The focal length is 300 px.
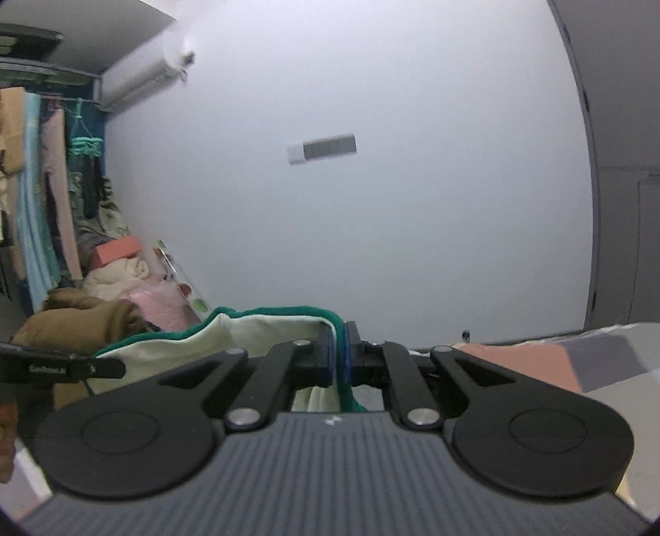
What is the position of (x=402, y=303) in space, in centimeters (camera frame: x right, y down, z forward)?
(33.1, 22.2, 144.6)

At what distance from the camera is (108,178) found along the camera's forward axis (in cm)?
159.3

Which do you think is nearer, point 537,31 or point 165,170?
point 537,31

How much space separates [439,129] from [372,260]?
2.228 ft

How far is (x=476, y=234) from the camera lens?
1299 millimetres

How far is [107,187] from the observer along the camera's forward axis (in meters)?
1.56

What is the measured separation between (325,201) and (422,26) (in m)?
1.01

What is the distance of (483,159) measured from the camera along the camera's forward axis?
4.011 feet

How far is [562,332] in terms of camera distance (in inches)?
50.96

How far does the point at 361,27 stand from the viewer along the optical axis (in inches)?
46.42

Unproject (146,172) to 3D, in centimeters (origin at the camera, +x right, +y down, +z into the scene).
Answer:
(-113.3, -51.3, 156.1)

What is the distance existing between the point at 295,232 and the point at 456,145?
85.5 cm

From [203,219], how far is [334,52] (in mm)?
1094

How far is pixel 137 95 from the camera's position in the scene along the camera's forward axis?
4.789ft

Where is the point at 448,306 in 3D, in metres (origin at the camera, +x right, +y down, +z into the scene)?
(0.552, 0.236, 1.401)

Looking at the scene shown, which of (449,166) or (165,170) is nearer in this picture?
(449,166)

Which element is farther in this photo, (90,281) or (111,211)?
(111,211)

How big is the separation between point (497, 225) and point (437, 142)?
46.5 centimetres

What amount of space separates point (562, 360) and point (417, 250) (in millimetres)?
1020

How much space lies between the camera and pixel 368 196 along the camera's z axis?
136.0 cm

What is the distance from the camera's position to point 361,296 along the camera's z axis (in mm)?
1479
